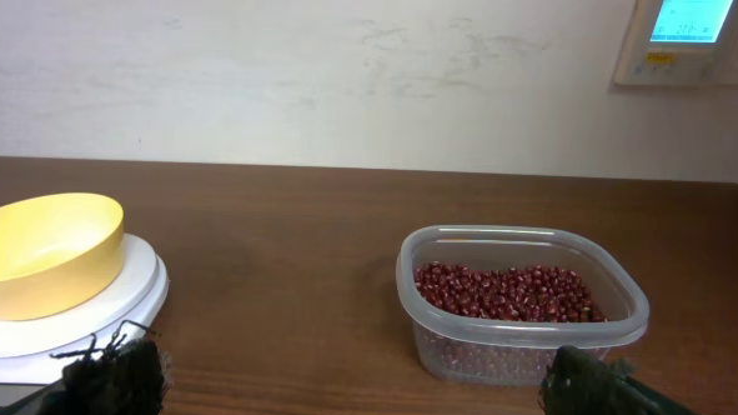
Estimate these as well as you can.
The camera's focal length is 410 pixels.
Operator: Would shoving the pale yellow bowl at (41, 244) leftward bring it closer to the middle of the picture?
A. no B. yes
Robot: A.
Operator: Should someone behind the camera, looking the same way, grab the pale yellow bowl at (41, 244) with their right or left hand if they want to reach across their body?
A. left B. right
Robot: B.
